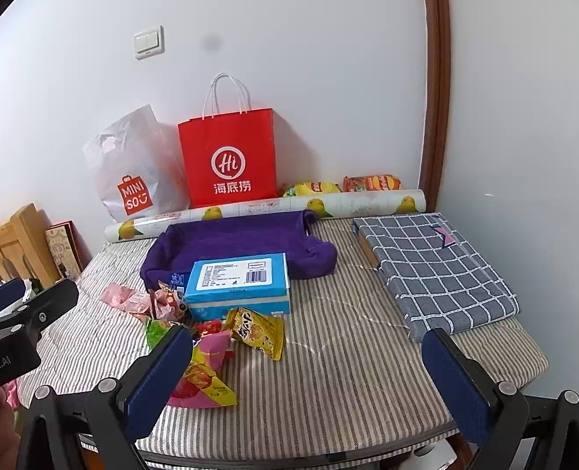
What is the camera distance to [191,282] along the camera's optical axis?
392mm

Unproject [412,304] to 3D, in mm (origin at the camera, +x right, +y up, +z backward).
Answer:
(176, -99, -351)

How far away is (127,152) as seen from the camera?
547 millimetres

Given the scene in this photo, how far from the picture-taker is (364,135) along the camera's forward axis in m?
0.723

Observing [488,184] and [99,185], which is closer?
[488,184]

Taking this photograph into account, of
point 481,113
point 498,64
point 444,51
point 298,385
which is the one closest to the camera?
point 298,385

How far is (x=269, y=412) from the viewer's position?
0.261 meters

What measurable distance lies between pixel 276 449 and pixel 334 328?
0.625 ft

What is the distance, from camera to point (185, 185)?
2.289ft

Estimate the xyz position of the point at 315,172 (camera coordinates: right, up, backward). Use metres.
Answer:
(0.076, 0.183, -0.776)

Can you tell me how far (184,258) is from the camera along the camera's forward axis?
55.0 cm

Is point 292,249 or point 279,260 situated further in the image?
point 292,249

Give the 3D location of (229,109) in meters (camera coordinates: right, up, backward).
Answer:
(-0.165, 0.339, -0.661)

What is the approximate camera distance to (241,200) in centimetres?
68.3

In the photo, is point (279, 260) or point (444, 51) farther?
point (444, 51)

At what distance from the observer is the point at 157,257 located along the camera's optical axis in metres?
0.503

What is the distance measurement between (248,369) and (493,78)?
74.9 centimetres

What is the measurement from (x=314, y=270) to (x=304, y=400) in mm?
234

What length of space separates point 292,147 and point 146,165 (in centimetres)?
39.7

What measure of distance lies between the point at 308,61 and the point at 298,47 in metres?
0.049

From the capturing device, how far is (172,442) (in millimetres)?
220

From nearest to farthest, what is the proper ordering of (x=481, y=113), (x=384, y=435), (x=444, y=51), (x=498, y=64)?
(x=384, y=435) < (x=498, y=64) < (x=481, y=113) < (x=444, y=51)

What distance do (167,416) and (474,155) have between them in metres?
0.812
